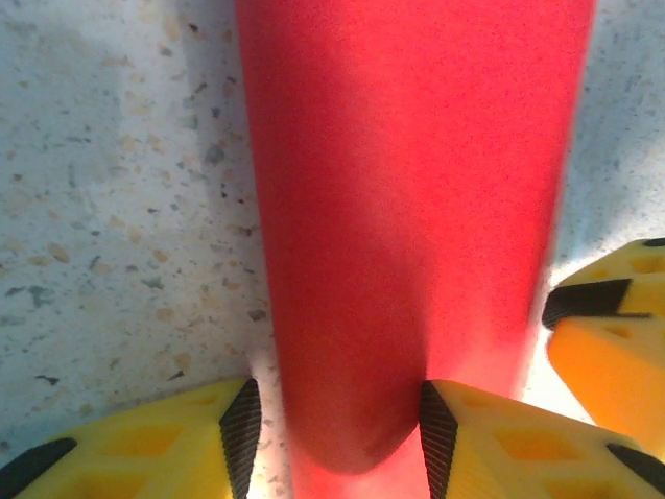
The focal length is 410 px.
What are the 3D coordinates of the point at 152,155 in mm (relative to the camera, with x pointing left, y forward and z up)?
(30, 68, 16)

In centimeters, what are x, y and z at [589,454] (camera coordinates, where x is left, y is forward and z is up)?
(-3.8, 5.9, -3.0)

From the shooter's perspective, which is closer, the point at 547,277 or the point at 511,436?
the point at 511,436

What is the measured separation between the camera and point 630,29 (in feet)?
0.497

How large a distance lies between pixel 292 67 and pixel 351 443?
0.085 metres

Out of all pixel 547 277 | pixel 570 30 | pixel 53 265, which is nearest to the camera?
pixel 53 265

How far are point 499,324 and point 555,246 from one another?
0.065m

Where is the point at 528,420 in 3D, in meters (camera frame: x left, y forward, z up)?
(-0.034, 0.069, -0.029)

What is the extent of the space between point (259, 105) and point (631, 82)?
0.170 metres

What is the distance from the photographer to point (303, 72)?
66mm

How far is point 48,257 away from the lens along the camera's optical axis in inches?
2.51

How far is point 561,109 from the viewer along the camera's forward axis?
0.102 m

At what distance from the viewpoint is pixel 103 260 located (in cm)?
6.8

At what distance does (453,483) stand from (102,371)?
2.55 inches

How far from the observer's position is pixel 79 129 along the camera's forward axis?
62 millimetres

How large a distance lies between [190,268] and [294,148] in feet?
0.100

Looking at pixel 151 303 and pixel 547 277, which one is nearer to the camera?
pixel 151 303

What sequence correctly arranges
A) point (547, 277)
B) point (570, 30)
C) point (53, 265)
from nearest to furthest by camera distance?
point (53, 265)
point (570, 30)
point (547, 277)

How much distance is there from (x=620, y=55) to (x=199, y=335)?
0.587 ft

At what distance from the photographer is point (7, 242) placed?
2.37 inches

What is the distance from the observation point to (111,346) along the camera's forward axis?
73 mm

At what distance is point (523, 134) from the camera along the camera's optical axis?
0.095 meters
